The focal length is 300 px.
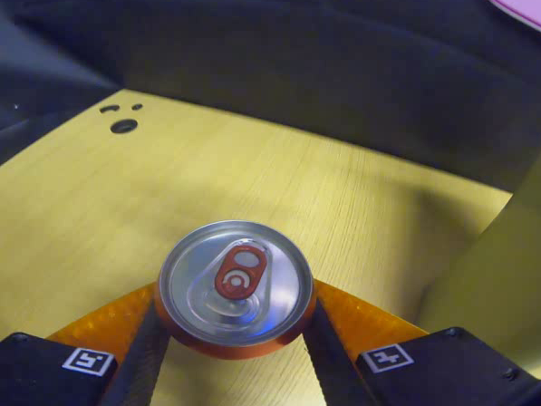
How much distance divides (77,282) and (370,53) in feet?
1.506

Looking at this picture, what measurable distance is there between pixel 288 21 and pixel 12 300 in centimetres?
51.1

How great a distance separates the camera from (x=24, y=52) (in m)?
0.412

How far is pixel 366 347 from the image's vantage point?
8.4 centimetres

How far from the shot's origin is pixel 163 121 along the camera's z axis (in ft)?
1.637

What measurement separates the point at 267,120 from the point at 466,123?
33.7cm

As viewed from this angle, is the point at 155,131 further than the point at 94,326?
Yes

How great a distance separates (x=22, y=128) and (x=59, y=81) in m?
0.212

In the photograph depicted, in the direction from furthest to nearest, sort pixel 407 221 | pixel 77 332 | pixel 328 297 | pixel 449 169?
1. pixel 449 169
2. pixel 407 221
3. pixel 328 297
4. pixel 77 332

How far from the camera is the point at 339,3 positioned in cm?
25.2

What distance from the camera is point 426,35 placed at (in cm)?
24.8

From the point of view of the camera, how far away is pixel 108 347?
0.075 meters

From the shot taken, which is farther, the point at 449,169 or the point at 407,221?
the point at 449,169

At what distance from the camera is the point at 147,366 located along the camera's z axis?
0.255ft

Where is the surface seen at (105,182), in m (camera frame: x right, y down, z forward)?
(-0.238, -0.028, 0.376)

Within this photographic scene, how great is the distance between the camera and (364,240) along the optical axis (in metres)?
0.344

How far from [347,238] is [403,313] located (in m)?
0.125

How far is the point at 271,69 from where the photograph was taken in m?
0.384

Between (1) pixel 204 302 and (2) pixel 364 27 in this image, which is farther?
(2) pixel 364 27

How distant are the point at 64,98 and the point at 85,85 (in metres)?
0.078

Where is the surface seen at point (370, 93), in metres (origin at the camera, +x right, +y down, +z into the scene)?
(0.143, -0.164, 0.362)

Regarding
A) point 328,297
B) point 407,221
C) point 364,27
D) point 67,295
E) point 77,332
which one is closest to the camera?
point 77,332

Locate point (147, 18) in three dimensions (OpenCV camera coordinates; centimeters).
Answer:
(-18.6, -32.3, 33.9)
